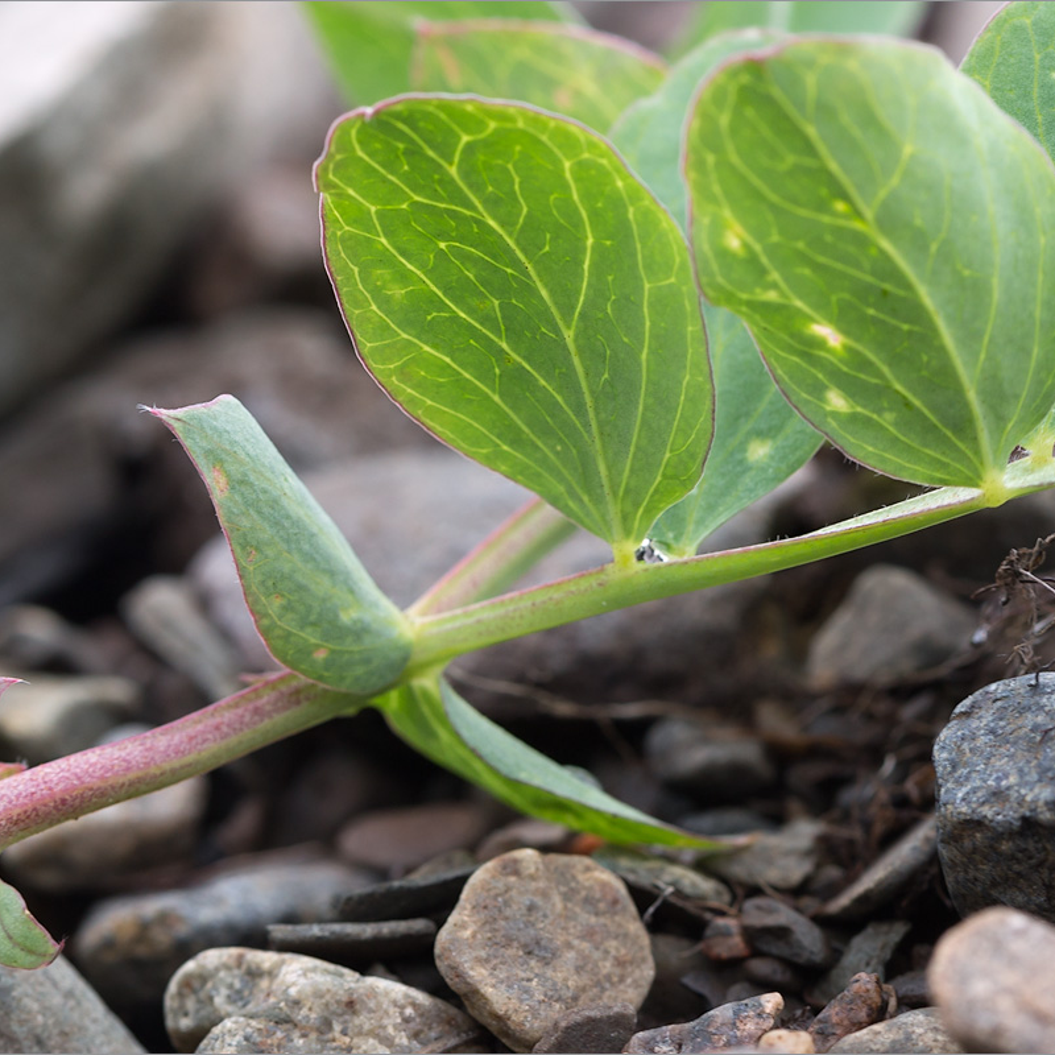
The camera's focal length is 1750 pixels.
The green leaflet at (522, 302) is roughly two centimetres across.
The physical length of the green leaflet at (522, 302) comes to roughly three centimetres.
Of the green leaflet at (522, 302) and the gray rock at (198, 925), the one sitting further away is the gray rock.
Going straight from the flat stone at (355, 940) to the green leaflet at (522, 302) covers five centimetres.
